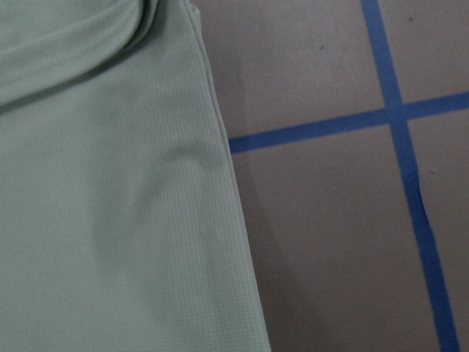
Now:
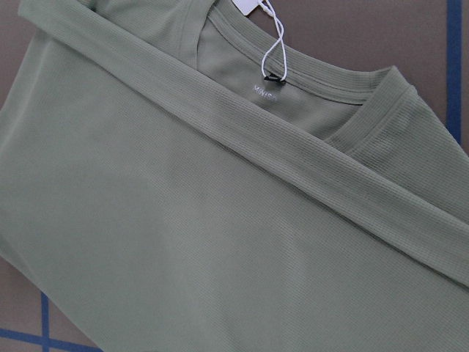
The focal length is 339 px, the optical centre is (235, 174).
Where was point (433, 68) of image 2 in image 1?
[425, 325]
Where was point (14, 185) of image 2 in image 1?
out of view
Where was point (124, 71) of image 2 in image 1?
out of view
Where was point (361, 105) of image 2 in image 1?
out of view
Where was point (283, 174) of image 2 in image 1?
out of view
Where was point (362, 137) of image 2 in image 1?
out of view
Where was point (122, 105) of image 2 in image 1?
out of view
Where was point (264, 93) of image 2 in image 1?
out of view
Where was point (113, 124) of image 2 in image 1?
out of view
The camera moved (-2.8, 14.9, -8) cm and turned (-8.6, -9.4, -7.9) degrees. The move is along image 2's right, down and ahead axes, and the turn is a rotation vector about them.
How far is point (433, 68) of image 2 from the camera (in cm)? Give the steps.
In image 1: (425, 325)
Lens distortion: small
With the camera's turn undone = (425, 325) rotated by (8.6, 9.4, 7.9) degrees = (469, 309)
Parallax in y = 309 - 68 = 241 px
Pixels from centre = 309 - 174 = 135 px
Depth = (focal length * move down - pixels from centre * move ahead) / parallax = (339 * 14.9 - 135 * (-8)) / 241 = (5051.1 - (-1080)) / 241 = 6131.1 / 241 = 25.4 cm
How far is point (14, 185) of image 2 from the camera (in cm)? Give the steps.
In image 1: out of view, so can't triangulate
Depth ~ 37.6 cm
